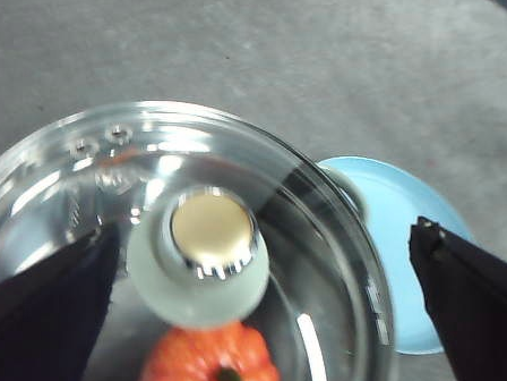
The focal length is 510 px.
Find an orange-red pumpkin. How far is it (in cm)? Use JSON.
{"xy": [208, 370], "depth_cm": 28.3}
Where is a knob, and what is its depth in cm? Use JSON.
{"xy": [204, 250], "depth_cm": 22.9}
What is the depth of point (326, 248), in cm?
34.1
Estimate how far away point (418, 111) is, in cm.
68.1
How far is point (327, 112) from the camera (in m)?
0.626
